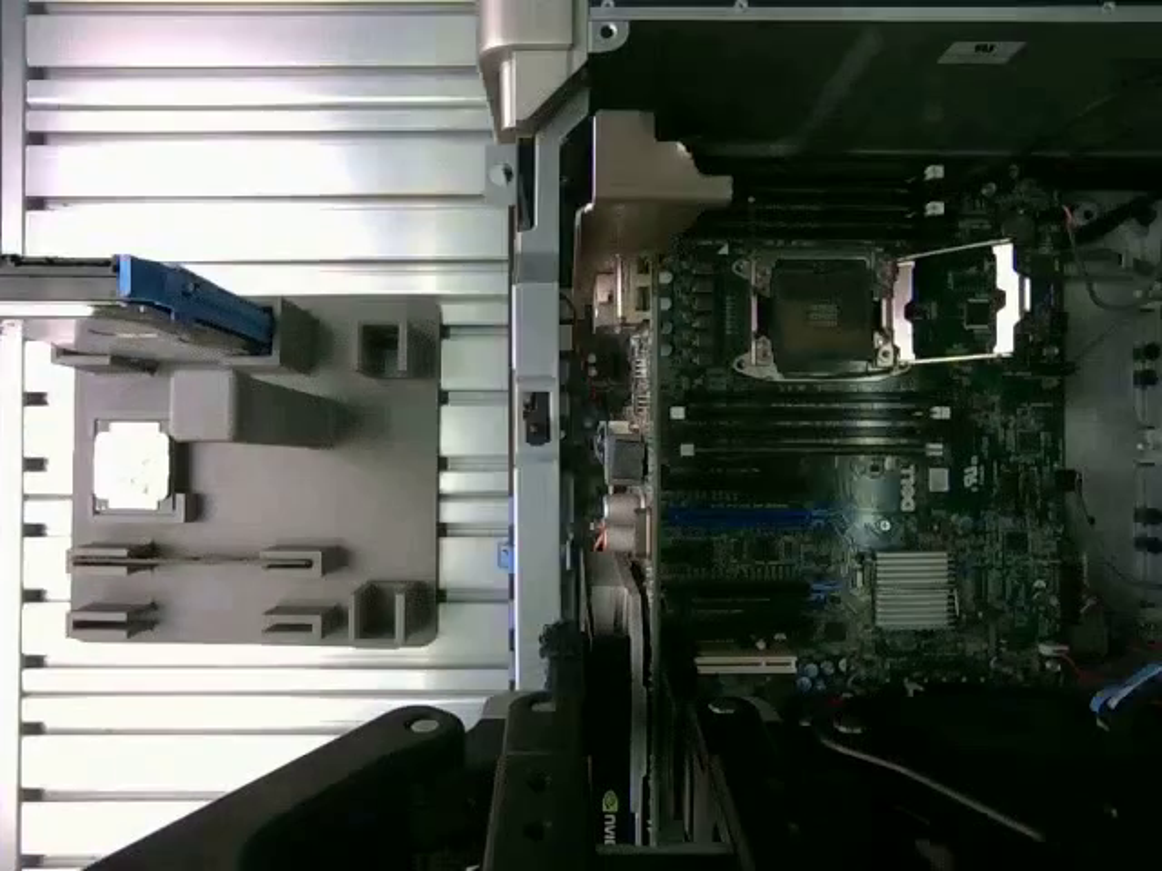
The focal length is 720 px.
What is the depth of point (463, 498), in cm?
43.1
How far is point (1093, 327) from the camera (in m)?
0.42
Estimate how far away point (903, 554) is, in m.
0.41
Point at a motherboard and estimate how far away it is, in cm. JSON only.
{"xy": [861, 385], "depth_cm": 41.2}
